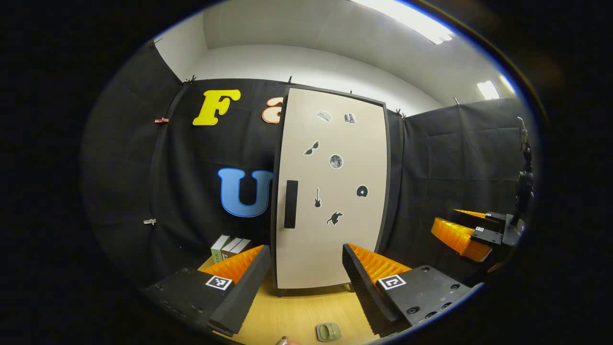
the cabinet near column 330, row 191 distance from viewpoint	47 centimetres
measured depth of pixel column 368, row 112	50 centimetres
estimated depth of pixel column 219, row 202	77 centimetres
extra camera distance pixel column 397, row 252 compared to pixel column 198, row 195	28 centimetres
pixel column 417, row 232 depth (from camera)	91 centimetres
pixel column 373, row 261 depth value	10 centimetres
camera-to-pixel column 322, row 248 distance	46 centimetres
